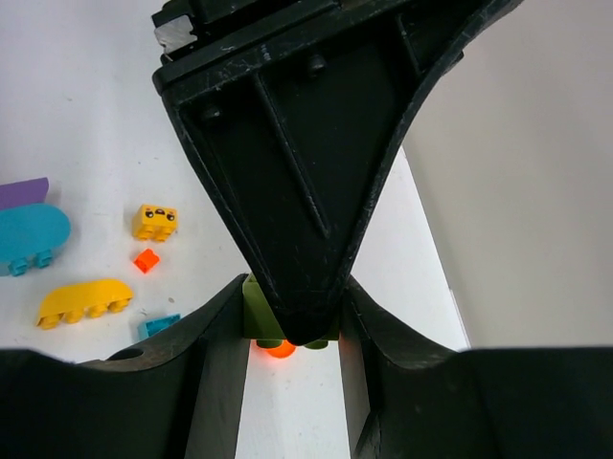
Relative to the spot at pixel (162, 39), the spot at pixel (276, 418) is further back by 11 inches.
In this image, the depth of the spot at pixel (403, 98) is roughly 4 inches.
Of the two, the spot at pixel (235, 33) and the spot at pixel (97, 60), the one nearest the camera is the spot at pixel (235, 33).
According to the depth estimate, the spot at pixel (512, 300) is 24 inches from the camera.
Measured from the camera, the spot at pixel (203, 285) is 15 inches away.
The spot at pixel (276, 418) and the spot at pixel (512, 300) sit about 17 inches from each other.
